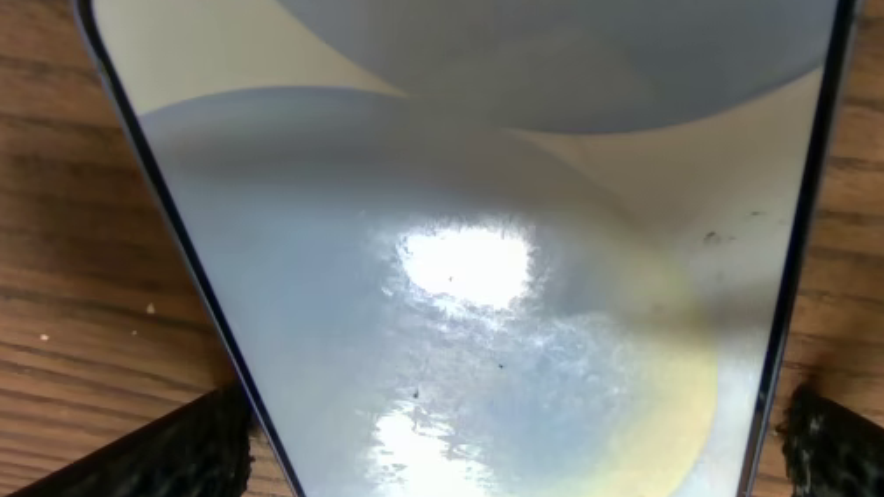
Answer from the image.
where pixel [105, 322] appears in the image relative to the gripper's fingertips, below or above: above
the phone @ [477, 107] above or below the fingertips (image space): above
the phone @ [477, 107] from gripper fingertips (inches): 2.2
